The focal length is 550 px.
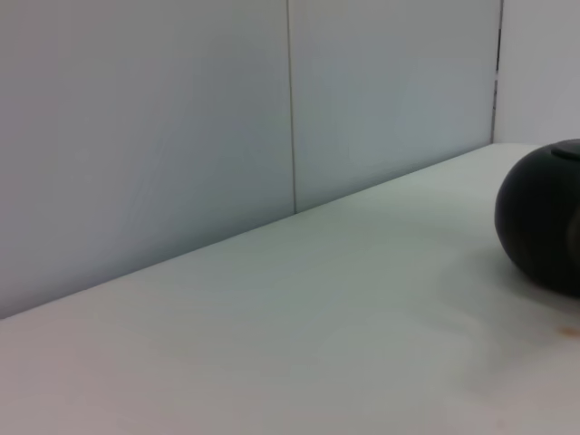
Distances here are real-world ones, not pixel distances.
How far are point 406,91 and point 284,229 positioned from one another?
25.6cm

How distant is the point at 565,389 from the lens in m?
0.27

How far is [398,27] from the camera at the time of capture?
24.26 inches

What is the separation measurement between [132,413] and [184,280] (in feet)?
0.51

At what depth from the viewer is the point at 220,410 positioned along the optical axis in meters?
0.27

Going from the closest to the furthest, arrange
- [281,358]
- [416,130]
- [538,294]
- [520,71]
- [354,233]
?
[281,358] < [538,294] < [354,233] < [416,130] < [520,71]

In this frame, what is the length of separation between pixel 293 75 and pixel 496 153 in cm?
36.4

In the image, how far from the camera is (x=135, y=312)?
37.0 centimetres

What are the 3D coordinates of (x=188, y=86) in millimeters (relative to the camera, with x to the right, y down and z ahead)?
(-78, -108, 449)

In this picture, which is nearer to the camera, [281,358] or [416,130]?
[281,358]

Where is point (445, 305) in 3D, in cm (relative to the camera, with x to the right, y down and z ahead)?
(10.3, 5.5, 35.3)

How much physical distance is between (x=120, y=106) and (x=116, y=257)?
0.12 meters

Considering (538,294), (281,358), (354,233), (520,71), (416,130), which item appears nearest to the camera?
(281,358)

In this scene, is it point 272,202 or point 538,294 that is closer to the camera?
point 538,294

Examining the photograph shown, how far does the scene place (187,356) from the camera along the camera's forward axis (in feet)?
1.03

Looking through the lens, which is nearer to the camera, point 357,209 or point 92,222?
point 92,222

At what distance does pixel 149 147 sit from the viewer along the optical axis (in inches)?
17.18

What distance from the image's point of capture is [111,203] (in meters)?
0.42

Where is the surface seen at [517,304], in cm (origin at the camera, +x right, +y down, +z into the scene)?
(14.6, 5.3, 34.8)

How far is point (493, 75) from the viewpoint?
2.569 feet

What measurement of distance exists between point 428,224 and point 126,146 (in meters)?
0.27

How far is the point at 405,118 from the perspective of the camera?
0.66m

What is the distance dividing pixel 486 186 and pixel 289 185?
0.22 m
